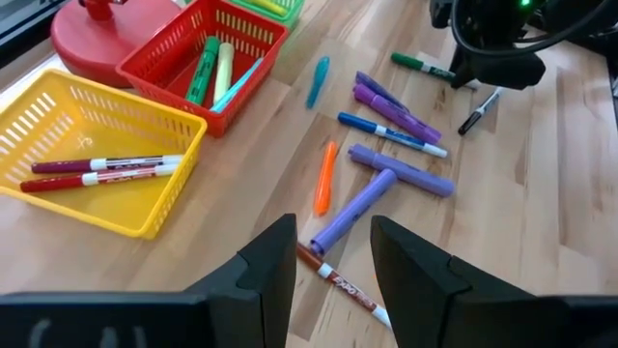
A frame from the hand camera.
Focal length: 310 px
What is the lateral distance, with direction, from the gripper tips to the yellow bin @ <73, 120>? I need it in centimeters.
Left by 24.4 centimeters.

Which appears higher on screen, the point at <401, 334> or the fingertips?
The fingertips.

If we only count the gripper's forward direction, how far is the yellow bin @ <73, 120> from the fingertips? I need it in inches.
8.2 inches.

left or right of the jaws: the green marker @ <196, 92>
Left.

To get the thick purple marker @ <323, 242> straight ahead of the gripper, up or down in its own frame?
Down.

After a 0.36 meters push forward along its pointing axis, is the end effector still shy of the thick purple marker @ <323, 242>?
No.

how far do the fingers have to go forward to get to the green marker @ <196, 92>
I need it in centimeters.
25.4 centimeters.

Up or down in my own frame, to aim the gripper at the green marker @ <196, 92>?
Up.

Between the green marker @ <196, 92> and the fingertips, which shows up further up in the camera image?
The green marker @ <196, 92>.

